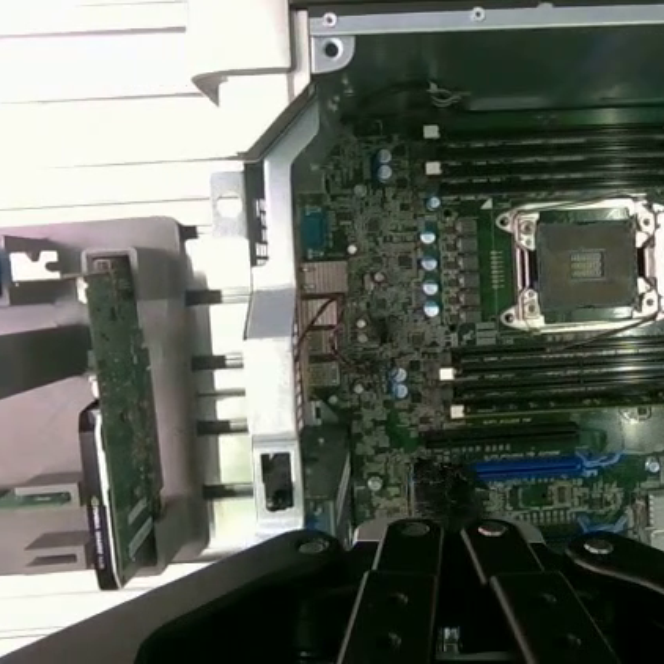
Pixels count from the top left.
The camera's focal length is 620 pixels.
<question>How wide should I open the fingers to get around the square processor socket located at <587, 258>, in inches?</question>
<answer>That'd be about 2.3 inches.</answer>
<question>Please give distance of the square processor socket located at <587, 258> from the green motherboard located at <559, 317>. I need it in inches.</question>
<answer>Best guess: 1.5 inches.</answer>
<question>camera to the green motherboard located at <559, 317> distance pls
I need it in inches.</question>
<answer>Around 14.2 inches.</answer>
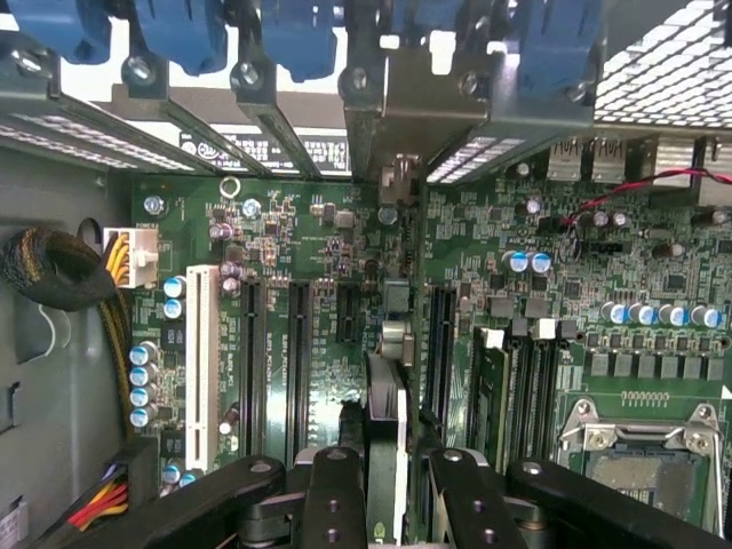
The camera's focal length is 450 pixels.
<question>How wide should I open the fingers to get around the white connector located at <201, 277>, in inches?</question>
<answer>That'd be about 0.5 inches.</answer>
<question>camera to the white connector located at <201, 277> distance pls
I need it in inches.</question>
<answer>Around 7.2 inches.</answer>
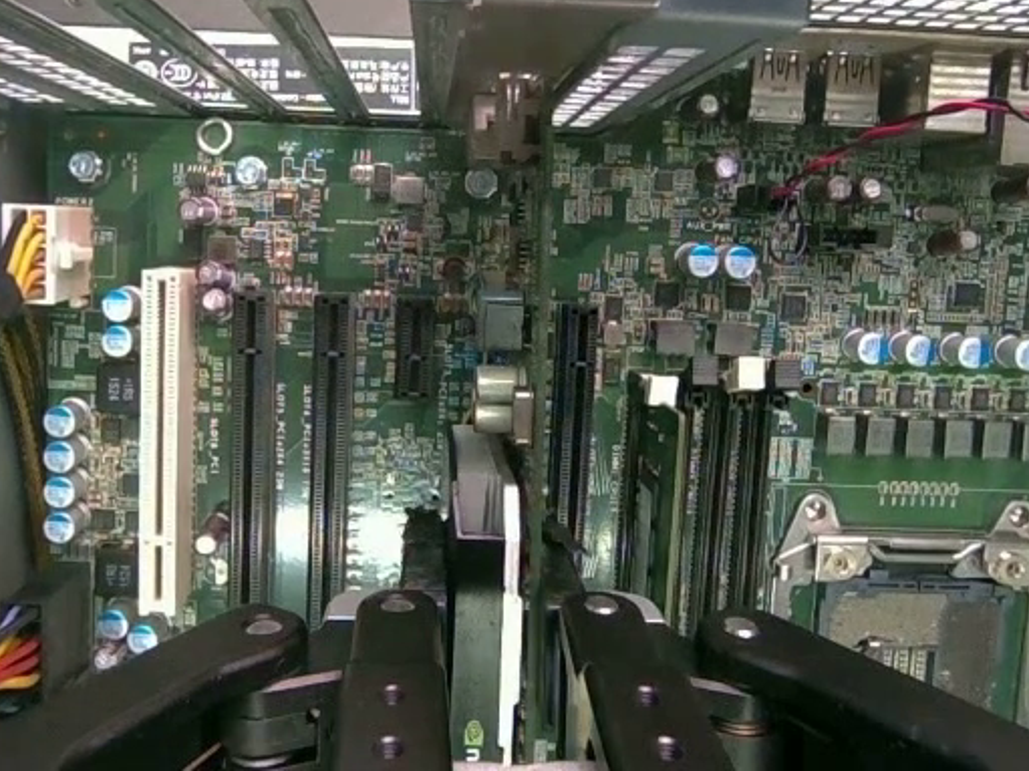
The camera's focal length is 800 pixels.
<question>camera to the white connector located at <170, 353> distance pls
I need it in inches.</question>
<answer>Around 7.6 inches.</answer>
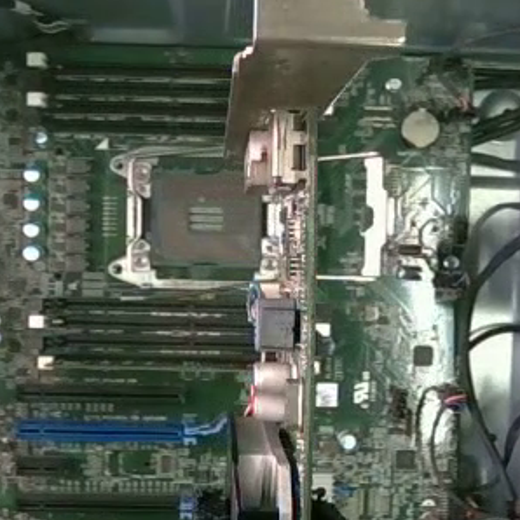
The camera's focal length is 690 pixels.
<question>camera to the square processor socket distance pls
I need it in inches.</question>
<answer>Around 14.5 inches.</answer>
